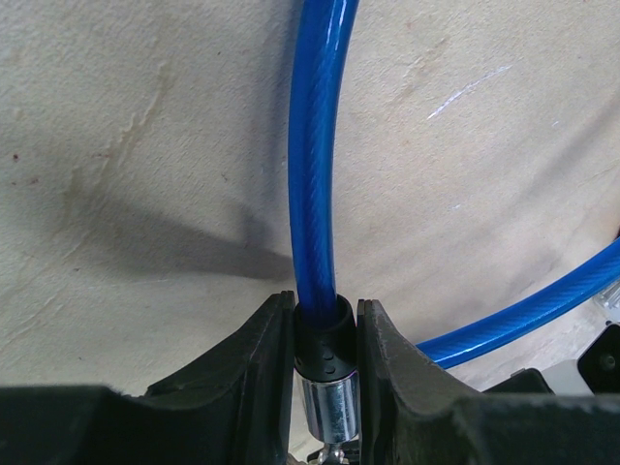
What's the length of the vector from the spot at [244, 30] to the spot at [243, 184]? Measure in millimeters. 43 millimetres
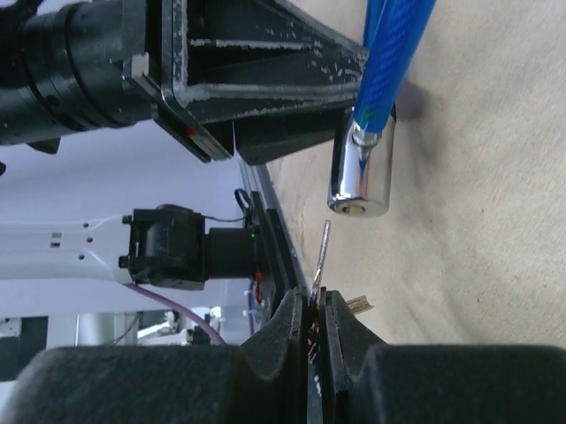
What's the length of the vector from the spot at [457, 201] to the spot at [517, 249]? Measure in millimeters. 33 millimetres
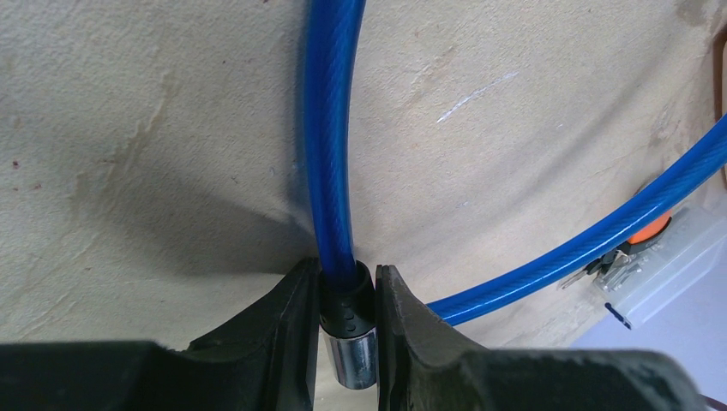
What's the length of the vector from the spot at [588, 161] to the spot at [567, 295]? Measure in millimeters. 234 millimetres
